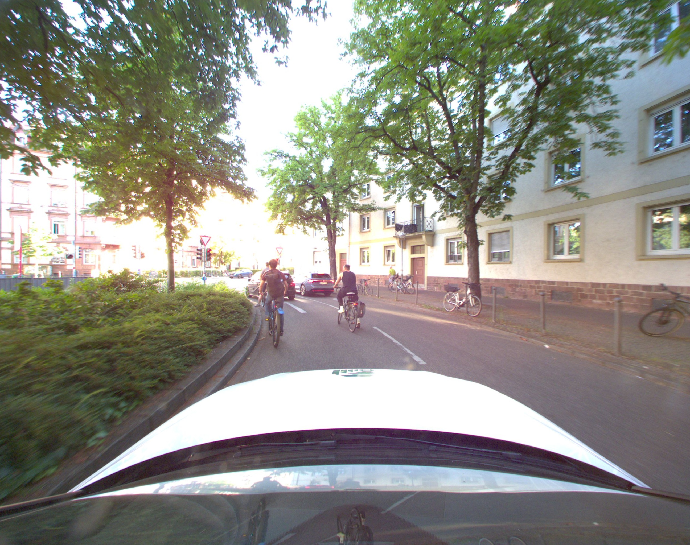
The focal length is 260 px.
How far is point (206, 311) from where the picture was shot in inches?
222

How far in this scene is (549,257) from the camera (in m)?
11.1

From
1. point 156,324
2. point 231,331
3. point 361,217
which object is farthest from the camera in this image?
point 361,217

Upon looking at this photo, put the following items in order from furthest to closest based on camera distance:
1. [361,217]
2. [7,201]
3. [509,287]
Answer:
[7,201]
[361,217]
[509,287]

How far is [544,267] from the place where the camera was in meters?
11.2

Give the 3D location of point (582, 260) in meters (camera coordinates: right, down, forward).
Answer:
(8.82, -0.41, 9.79)

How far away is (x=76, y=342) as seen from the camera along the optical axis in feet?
8.61

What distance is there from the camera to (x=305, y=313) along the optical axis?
944 cm

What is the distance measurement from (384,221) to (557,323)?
15969mm

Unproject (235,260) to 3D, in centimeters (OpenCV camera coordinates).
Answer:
(-2568, -242, 5820)

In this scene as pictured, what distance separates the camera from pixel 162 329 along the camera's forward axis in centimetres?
369

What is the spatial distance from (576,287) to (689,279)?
9.41 feet

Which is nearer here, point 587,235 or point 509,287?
point 587,235

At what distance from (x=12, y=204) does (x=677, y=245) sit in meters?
56.7

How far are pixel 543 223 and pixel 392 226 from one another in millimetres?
10968

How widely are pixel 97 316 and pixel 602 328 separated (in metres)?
10.8

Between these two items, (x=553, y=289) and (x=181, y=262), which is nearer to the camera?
(x=553, y=289)

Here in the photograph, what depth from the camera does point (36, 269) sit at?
32075 mm

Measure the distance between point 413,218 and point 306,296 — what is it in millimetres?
10037

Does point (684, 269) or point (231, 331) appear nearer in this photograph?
point (231, 331)

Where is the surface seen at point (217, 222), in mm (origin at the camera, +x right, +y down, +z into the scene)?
(-27150, -9958, 53160)

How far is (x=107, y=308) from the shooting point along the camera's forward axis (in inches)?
193

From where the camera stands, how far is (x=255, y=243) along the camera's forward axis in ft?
213
